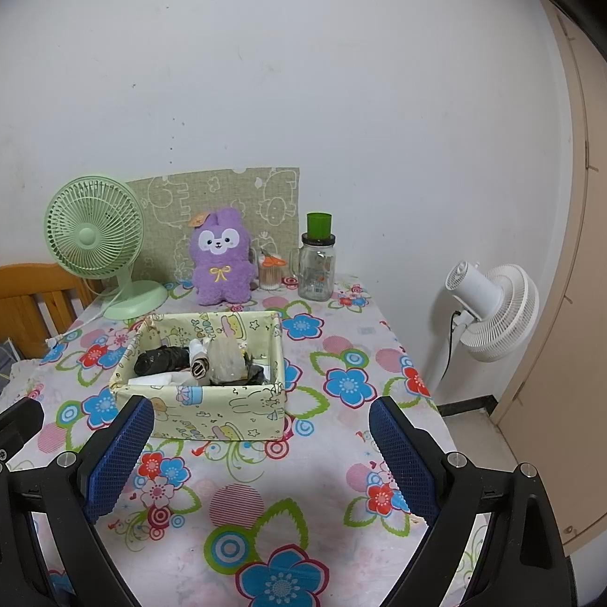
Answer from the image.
> Should I tell a person facing the camera to turn to their right from the purple plush bunny seen at column 220, row 245 to find the green desk fan seen at column 93, row 218?
Yes
> If a box is put right beside the green desk fan seen at column 93, row 218 on its left-hand side in the picture, is it horizontally closer to the white floor fan seen at column 500, row 302 than the green desk fan seen at column 93, row 218 is?
No
> Suppose a caption reads 'the white floor fan seen at column 500, row 302 appears on the right side of the purple plush bunny seen at column 220, row 245'. Is the caption in error?
No
